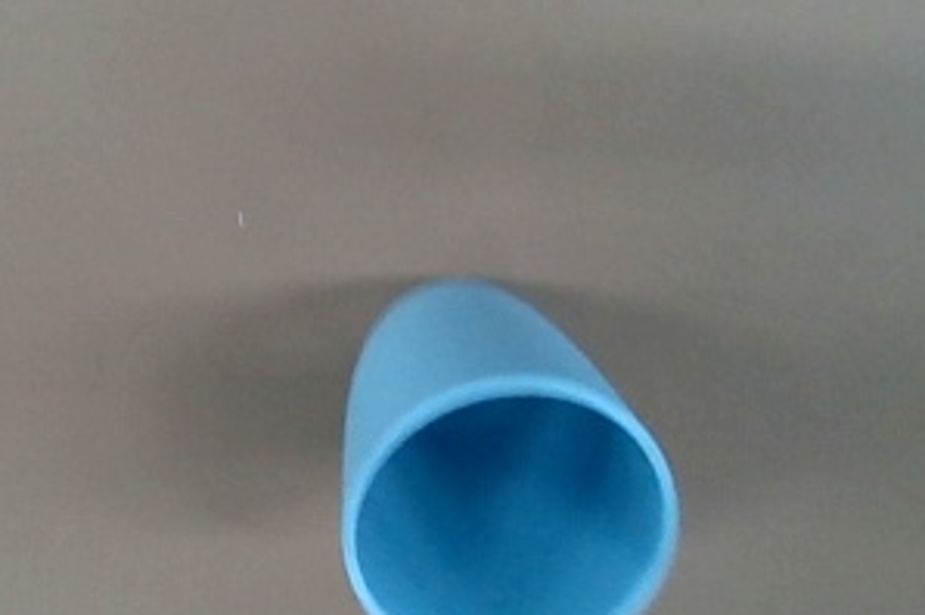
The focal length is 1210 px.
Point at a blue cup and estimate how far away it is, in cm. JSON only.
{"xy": [513, 514], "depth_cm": 34.5}
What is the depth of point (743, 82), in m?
0.348
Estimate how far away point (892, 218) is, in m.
0.364
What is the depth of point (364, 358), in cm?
36.2
